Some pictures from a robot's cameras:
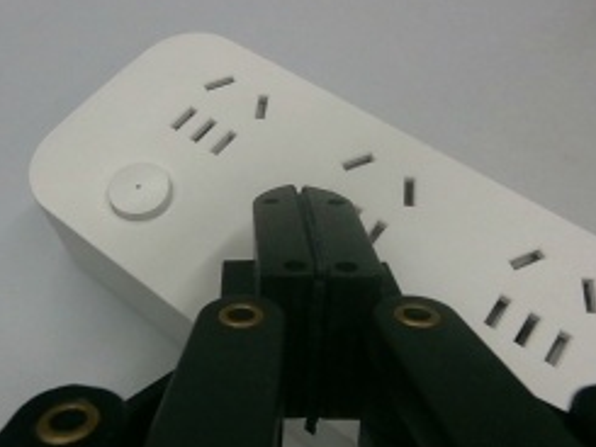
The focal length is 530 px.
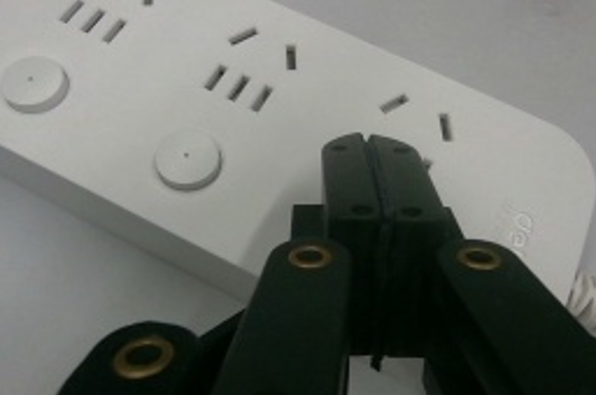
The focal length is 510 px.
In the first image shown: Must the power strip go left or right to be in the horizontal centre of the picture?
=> right
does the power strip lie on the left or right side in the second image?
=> left
